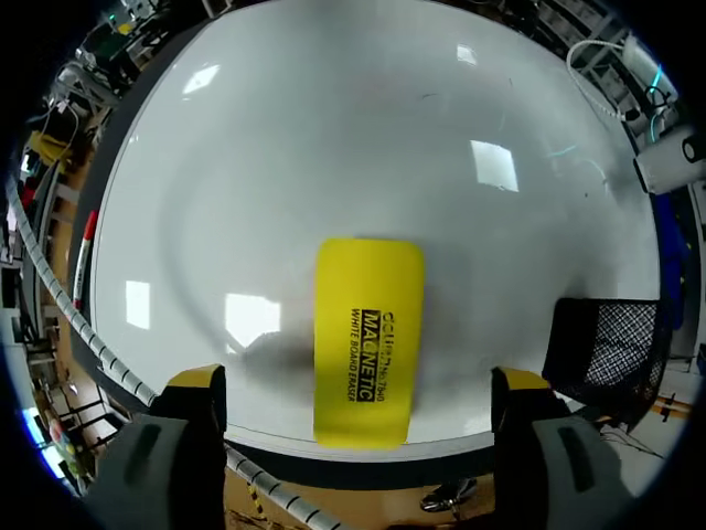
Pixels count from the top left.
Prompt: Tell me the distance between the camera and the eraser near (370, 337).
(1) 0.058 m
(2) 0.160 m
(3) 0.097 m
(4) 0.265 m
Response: 3

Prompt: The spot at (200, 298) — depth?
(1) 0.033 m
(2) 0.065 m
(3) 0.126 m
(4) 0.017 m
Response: 3

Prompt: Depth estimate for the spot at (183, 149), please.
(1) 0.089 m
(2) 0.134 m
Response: 2

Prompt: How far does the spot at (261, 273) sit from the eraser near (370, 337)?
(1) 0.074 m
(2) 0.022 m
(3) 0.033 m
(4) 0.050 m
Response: 1

